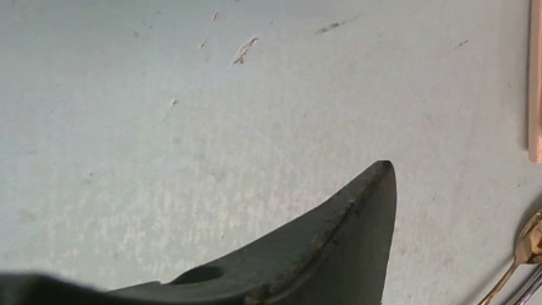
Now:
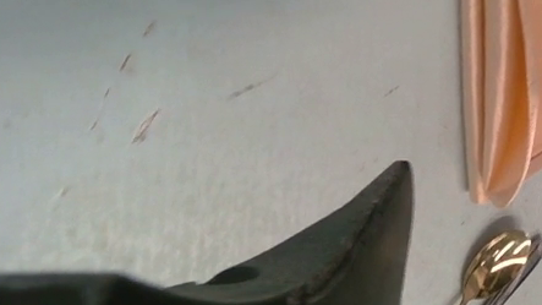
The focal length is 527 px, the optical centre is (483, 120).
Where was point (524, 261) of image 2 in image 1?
out of view
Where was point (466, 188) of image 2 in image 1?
[525, 147]
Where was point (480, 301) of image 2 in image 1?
[531, 266]
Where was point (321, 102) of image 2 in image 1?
[396, 47]
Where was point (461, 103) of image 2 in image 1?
[525, 65]
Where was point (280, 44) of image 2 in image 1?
out of view
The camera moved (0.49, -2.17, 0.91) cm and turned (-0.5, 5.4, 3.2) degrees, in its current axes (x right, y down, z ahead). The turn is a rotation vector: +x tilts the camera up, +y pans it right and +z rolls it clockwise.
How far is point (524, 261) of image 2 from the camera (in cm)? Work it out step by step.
In image 1: out of view, so can't triangulate
Depth ≈ 31.2 cm
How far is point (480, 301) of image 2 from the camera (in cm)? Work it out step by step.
In image 1: (531, 266)
Lens distortion: small
With the camera's turn undone = (531, 266) rotated by (0.5, -5.4, -3.2) degrees = (489, 259)
Parallax in y = 259 − 301 = -42 px
Pixels from centre = 259 − 120 = 139 px
Depth = (focal length × move down − pixels from centre × move ahead) / parallax = (527 × (-2.17) − 139 × 0.91) / (-42) = (-1143.59 − 126.49) / (-42) = -1270.08 / (-42) = 30.2 cm
